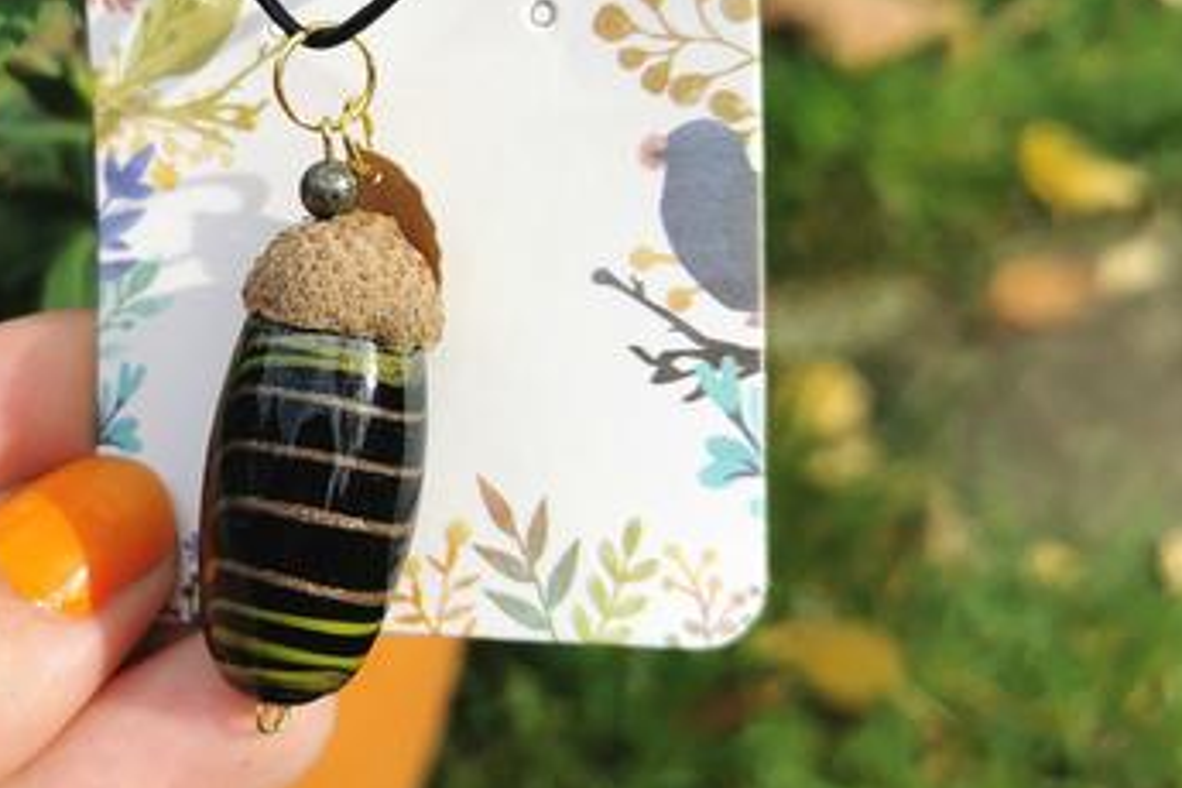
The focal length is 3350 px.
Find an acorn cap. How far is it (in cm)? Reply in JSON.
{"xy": [347, 282], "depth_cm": 27.4}
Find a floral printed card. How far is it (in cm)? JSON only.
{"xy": [477, 94], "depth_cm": 29.0}
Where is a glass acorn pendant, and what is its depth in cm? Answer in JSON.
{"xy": [316, 429], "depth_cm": 27.1}
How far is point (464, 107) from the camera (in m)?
0.290
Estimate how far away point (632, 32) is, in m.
0.286
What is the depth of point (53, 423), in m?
0.312
